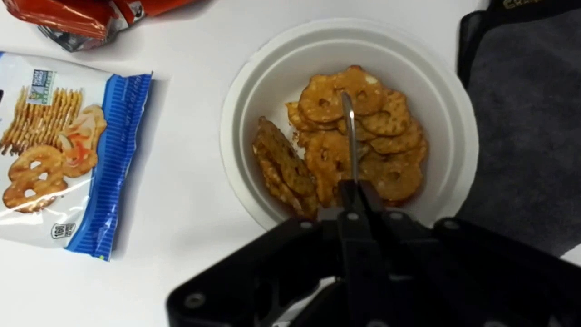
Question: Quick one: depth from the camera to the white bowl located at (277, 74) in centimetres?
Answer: 22.2

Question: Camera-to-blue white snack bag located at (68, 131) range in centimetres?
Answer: 23.1

